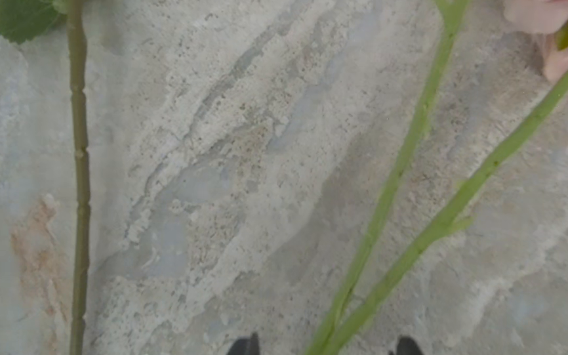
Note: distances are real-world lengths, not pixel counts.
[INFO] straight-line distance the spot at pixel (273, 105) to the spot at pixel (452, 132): 65 mm.
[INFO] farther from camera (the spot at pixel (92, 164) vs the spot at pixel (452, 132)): The spot at pixel (92, 164).
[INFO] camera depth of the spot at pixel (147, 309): 166 mm.
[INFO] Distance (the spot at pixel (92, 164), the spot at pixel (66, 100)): 27 mm.
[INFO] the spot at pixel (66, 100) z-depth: 178 mm.
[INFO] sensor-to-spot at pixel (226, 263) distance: 161 mm.
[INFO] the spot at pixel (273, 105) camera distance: 162 mm.
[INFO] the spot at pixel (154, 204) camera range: 168 mm.
